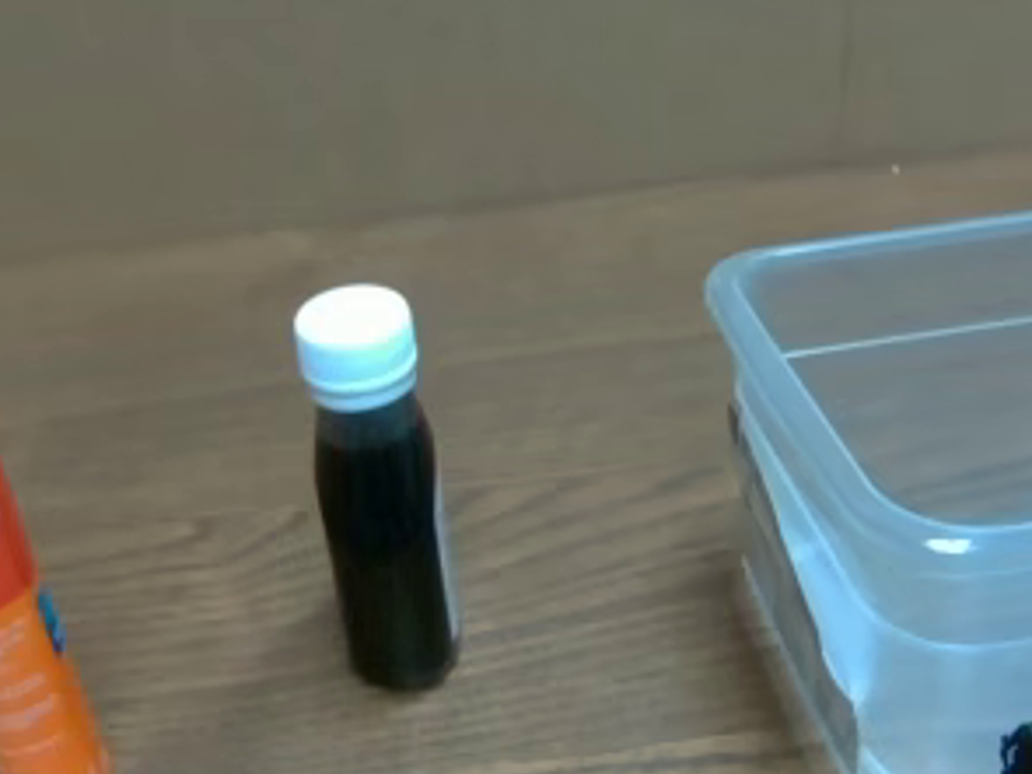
Side to side, the width of the white cap at 355,320 is about 2.9 centimetres.
The photo places the white cap at 355,320 at a depth of 28.0 centimetres.
